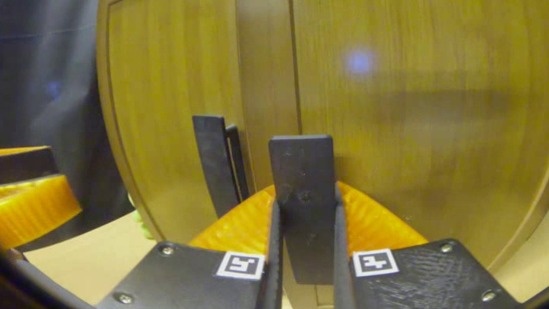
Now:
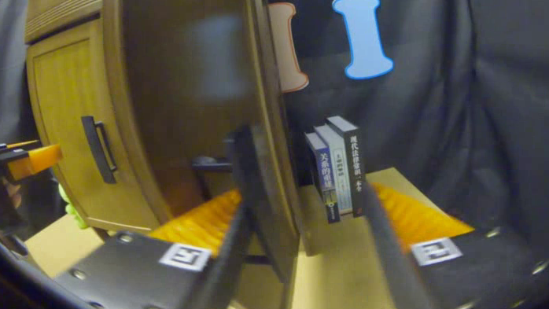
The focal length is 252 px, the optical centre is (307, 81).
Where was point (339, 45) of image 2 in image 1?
hidden
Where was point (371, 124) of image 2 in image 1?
hidden
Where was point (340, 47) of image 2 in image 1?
hidden
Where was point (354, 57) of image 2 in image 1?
hidden
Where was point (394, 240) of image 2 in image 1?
on the gripper
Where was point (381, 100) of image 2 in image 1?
out of view
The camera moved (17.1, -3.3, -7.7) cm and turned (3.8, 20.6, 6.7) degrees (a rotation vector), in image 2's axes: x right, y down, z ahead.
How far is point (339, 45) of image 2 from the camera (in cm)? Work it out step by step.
In image 1: hidden, so can't triangulate
Estimated depth ≈ 78.5 cm
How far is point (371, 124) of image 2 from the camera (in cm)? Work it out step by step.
In image 1: hidden, so can't triangulate
Estimated depth ≈ 80.9 cm
